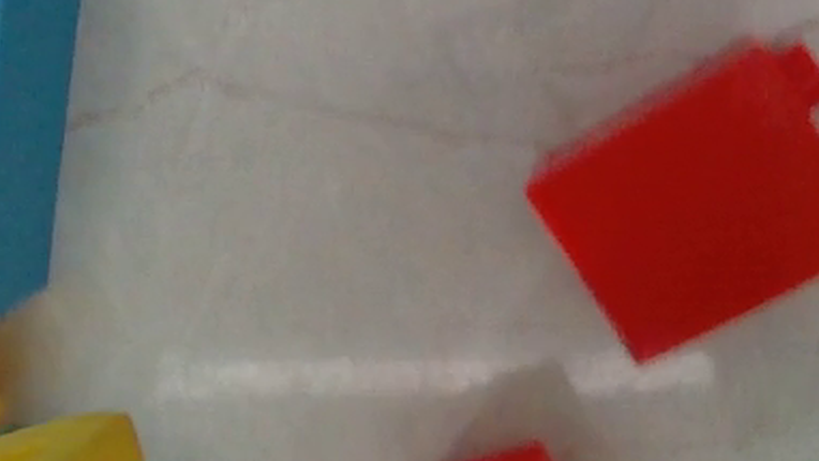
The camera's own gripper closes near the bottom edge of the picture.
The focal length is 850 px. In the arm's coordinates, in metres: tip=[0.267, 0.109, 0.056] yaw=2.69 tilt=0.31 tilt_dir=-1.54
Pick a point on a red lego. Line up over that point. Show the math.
Red lego: pixel (710, 198)
Going straight down, the gripper lands at: (535, 299)
Gap right in the image ~ 0.025 m
Gap up in the image ~ 0.021 m
Image right, in the arm's axes = (cos(yaw), sin(yaw)) = (cos(2.69), sin(2.69)) = (-0.900, 0.436)
Image up, in the arm's axes = (-sin(yaw), cos(yaw)) = (-0.436, -0.900)
Move = gap right * image right + gap up * image up = 0.025 * (-0.900, 0.436) + 0.021 * (-0.436, -0.900) = (-0.032, -0.008) m
New position = tip + move = (0.267, 0.109) + (-0.032, -0.008) = (0.235, 0.101) m
Distance to move = sqrt((-0.032)**2 + (-0.008)**2) = 0.033 m
Already lined up (within 0.02 m)? 0.033 >= 0.02, so no
